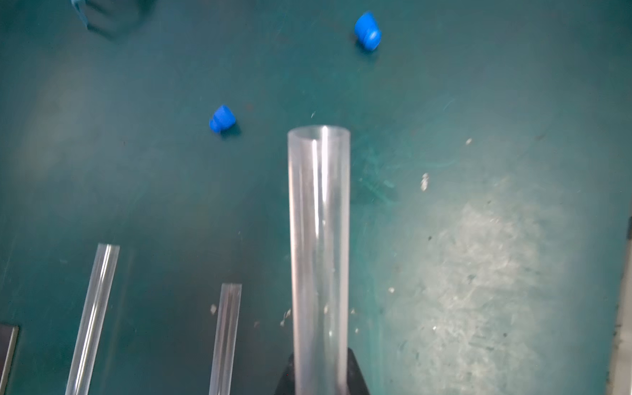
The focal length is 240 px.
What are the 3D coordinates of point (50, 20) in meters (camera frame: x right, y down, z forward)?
(-0.307, -0.191, 0.303)

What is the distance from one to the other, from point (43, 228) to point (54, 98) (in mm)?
133

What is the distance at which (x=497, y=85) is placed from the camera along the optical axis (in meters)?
0.189

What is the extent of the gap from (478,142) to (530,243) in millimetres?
74

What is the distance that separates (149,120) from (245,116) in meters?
0.100

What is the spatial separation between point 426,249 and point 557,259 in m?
0.081

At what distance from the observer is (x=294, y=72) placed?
22.5 centimetres

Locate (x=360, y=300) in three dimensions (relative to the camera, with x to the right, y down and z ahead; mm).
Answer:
(32, 70, 167)

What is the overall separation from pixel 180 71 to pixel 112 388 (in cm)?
26.8

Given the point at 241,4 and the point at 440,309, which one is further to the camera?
the point at 241,4

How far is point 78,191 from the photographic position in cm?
23.6

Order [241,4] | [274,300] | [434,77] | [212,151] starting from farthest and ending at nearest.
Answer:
[241,4]
[212,151]
[434,77]
[274,300]

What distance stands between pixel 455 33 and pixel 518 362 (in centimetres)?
23.0

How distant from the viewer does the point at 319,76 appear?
0.220 meters

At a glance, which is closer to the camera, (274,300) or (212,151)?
(274,300)

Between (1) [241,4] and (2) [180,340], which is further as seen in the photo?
(1) [241,4]

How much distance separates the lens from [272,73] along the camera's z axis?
22.9 centimetres

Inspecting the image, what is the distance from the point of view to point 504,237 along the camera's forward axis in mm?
162

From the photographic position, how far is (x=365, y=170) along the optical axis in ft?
0.625

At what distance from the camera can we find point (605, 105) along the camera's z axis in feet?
0.565

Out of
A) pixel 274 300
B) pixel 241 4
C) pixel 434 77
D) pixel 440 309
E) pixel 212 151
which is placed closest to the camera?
pixel 440 309

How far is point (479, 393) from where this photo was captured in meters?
0.141

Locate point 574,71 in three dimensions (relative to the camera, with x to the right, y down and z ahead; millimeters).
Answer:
(187, -85, 182)
